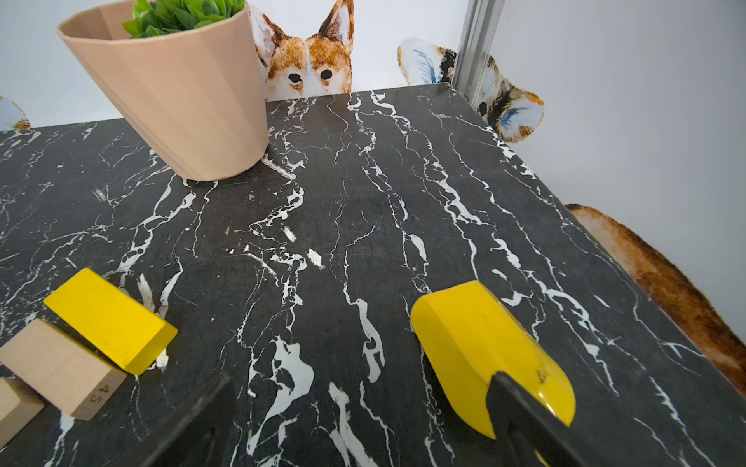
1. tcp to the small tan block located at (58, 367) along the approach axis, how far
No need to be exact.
Around 4 cm forward.
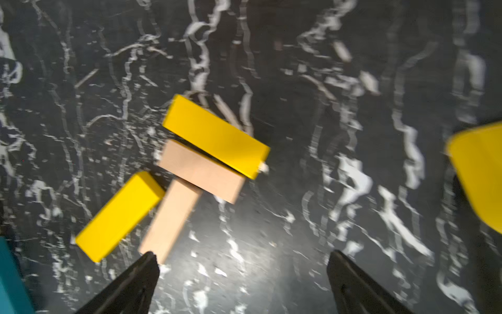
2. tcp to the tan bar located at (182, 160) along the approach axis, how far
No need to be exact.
Around 8 cm forward.
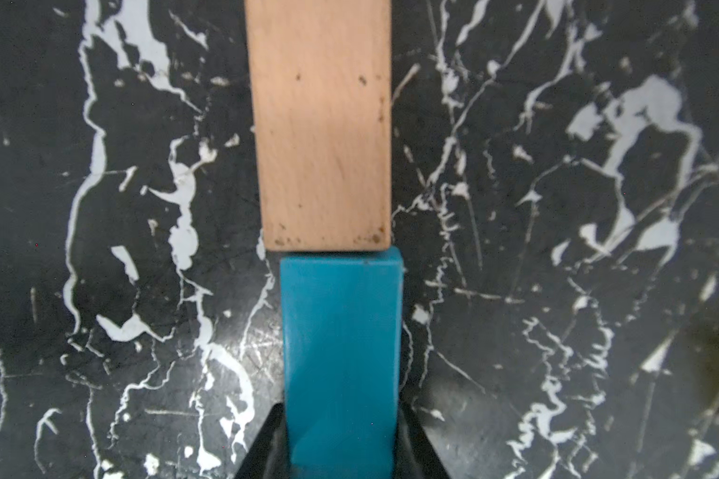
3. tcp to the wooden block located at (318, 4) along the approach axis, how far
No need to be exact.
Around 1 cm forward.
